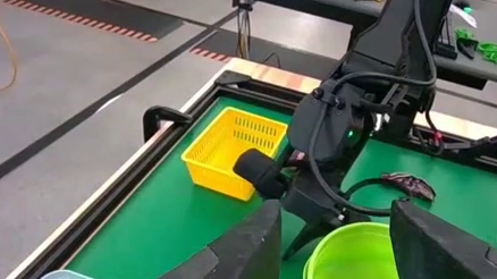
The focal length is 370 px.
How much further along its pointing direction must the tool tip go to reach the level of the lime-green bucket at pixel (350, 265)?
0.250 metres.

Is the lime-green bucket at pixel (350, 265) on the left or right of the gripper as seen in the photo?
Right.

